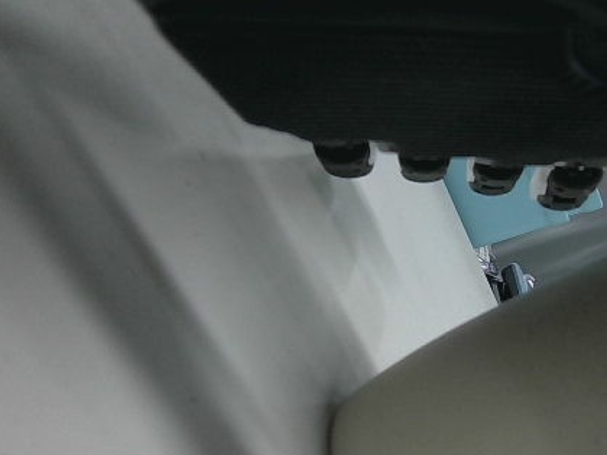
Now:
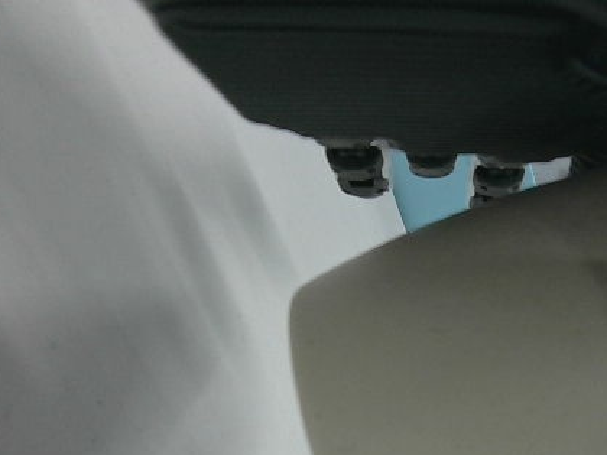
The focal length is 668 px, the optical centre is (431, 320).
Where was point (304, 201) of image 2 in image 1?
[419, 250]
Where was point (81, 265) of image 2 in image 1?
[335, 372]
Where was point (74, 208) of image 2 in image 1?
[318, 320]
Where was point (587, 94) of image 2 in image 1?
on the gripper
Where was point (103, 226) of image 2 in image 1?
[335, 329]
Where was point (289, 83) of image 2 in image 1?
on the gripper
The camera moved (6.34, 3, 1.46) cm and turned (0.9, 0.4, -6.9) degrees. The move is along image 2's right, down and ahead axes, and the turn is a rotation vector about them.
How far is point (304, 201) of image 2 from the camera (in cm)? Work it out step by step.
In image 1: (419, 250)
Lens distortion: small
Without the rotation = (419, 250) rotated by (-0.9, -0.4, 6.9) degrees = (422, 259)
Shift in x = 422 − 304 = 118 px
Pixels from centre = 422 − 431 = -9 px
Depth = (focal length × move right − pixels from centre × move ahead) ÷ shift = (668 × 6.34 − (-9) × 1.46) ÷ 118 = (4235.12 − (-13.14)) ÷ 118 = 4248.26 ÷ 118 = 36.0 cm
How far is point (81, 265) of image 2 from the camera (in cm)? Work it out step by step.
In image 1: (335, 372)
Lens distortion: small
Without the rotation = (335, 372) rotated by (-0.9, -0.4, 6.9) degrees = (324, 370)
Shift in x = 324 − 81 = 243 px
Pixels from centre = 324 − 431 = -107 px
Depth = (focal length × move right − pixels from centre × move ahead) ÷ shift = (668 × 6.34 − (-107) × 1.46) ÷ 243 = (4235.12 − (-156.22)) ÷ 243 = 4391.34 ÷ 243 = 18.1 cm
